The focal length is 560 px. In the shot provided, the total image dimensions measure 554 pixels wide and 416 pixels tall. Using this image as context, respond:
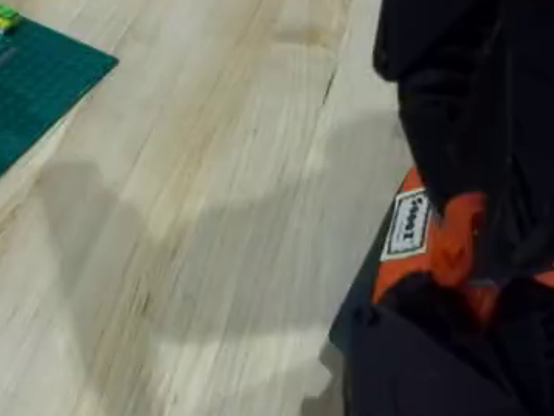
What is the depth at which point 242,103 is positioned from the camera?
0.35 m

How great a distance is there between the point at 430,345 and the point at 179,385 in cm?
14.8

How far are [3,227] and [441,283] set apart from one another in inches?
9.09

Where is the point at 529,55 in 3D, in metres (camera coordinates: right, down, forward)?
(0.049, -0.030, 0.107)

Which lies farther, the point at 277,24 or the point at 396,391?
the point at 277,24

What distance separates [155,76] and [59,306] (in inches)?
6.14

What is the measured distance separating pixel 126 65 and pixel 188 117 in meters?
0.06

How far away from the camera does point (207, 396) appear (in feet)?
0.83

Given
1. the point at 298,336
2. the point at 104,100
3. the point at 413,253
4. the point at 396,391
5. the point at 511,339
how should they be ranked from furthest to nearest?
the point at 104,100, the point at 298,336, the point at 413,253, the point at 511,339, the point at 396,391

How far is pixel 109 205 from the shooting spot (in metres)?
0.31

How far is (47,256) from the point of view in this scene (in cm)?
29.5

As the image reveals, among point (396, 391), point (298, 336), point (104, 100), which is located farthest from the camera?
point (104, 100)

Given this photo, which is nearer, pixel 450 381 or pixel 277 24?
pixel 450 381

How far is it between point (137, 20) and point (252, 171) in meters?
0.14

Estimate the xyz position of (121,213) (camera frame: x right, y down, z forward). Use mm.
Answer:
(-81, 3, 309)

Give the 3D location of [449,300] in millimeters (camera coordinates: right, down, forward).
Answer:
(53, 28, 167)

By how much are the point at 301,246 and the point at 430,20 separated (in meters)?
0.17

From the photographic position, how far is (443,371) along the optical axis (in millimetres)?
135

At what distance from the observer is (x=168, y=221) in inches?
12.04

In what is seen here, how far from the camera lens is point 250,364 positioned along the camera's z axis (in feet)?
0.86

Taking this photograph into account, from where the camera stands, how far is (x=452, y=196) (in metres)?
0.16

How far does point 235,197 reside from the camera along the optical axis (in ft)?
1.03

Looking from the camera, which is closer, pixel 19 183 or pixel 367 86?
pixel 19 183
